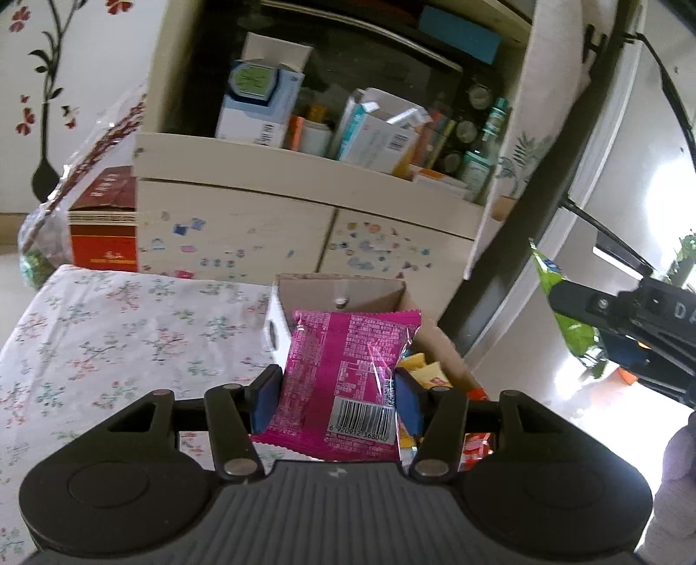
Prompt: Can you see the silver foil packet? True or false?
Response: false

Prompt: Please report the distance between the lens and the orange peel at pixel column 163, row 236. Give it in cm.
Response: no orange peel in this image

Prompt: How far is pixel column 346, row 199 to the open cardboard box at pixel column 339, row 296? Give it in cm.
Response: 12.6

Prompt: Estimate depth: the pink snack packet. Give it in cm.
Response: 13.6

